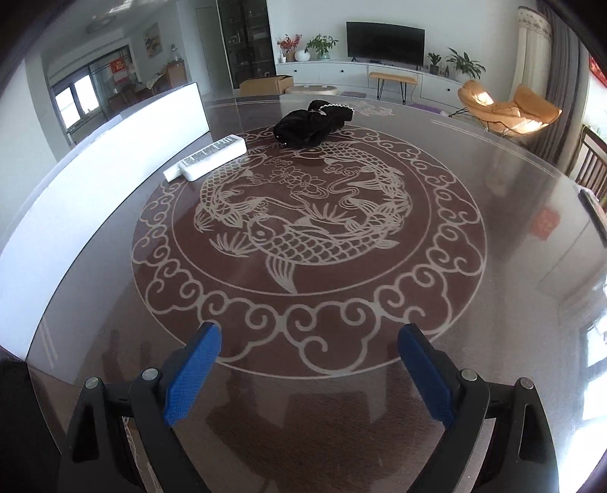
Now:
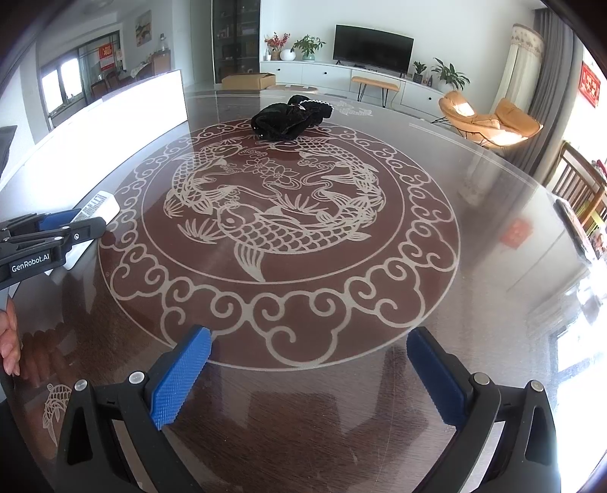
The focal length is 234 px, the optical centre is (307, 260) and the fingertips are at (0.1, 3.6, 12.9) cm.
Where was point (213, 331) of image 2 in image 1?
[249, 342]
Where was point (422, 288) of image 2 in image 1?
[450, 293]
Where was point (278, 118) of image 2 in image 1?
[300, 125]
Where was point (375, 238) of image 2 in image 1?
[403, 245]
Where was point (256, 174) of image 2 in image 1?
[283, 184]
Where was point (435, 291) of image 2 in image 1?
[463, 296]
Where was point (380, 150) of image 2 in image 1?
[404, 151]
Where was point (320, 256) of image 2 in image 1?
[350, 266]
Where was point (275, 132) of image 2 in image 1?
[298, 140]
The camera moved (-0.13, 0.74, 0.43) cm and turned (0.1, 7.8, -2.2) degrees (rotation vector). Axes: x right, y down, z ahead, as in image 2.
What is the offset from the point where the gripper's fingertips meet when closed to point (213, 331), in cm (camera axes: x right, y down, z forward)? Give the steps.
Same point in image 1: (249, 342)
Lens distortion: small
With the camera's turn undone = (249, 342) rotated by (-0.1, -7.8, 2.2) degrees = (210, 343)
Shift in y = 343 - 331 = 12 px
Pixels from centre = 343 - 260 = 83 px
Depth = (focal length × move down - pixels from centre × move ahead) / shift = (234 × 0.74 - 83 × 0.43) / 12 = (173.16 - 35.69) / 12 = 137.47 / 12 = 11.5 cm
Right of the camera ≈ -5.0 cm
Down from the camera ≈ 3.8 cm
Offset = (right, down, depth) - fingertips = (-5.0, 3.8, 11.5) - (0.1, 3.6, 12.9) = (-5.1, 0.2, -1.4) cm
Between the fingers? no
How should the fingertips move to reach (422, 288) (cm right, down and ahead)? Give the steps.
Same point in image 1: (450, 293)
Lens distortion: too large to triangulate
Depth ≈ 14.1 cm
Right of the camera ≈ 7.6 cm
Down from the camera ≈ 1.8 cm
Offset = (right, down, depth) - fingertips = (7.6, 1.8, 14.1) - (0.1, 3.6, 12.9) = (7.5, -1.8, 1.2) cm
Between the fingers? no
